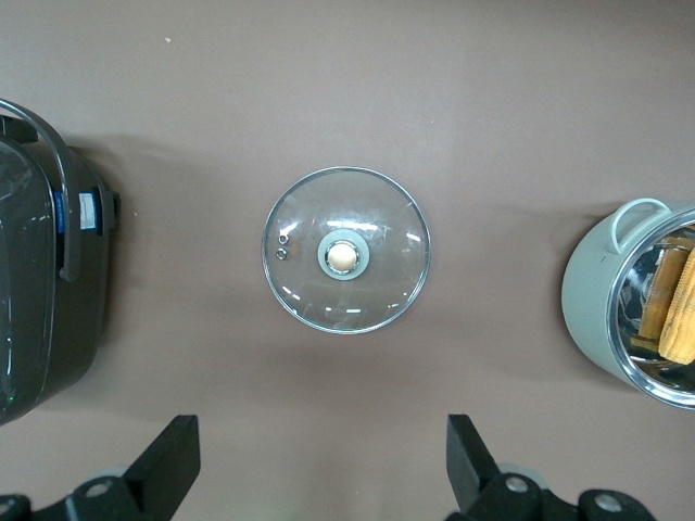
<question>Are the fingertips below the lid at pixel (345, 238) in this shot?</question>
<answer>Yes.</answer>
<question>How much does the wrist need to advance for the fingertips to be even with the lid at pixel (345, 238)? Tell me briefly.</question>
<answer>Looks like 0.409 m.</answer>
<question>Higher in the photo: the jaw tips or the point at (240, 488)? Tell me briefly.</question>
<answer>The jaw tips are higher in the photo.</answer>
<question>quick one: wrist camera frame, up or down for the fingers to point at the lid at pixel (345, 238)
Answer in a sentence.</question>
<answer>Head up to aim at the lid at pixel (345, 238).</answer>
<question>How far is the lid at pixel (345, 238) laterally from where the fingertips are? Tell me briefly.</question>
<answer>0.003 m to the right, approximately.</answer>
